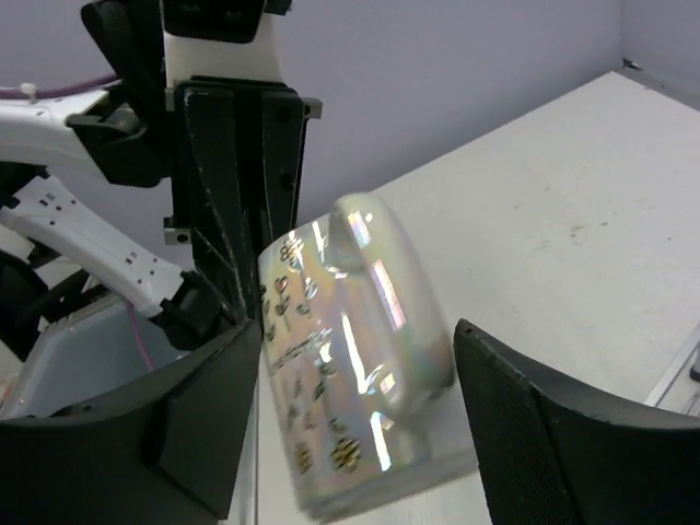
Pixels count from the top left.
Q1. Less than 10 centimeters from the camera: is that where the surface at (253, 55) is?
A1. Nope

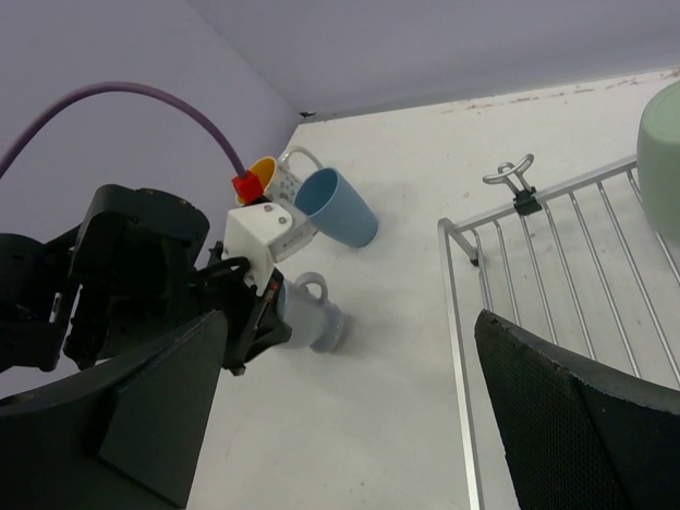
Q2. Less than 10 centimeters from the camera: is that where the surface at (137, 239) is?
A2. Nope

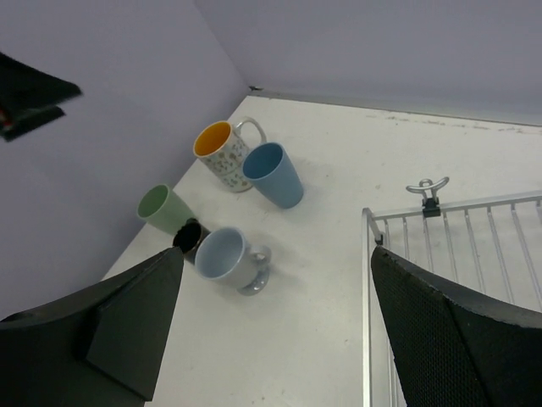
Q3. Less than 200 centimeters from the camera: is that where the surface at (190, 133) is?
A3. Yep

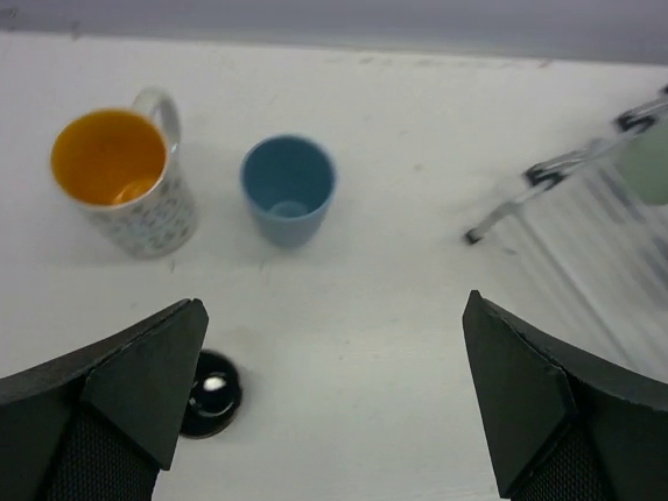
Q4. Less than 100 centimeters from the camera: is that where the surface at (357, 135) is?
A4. Yep

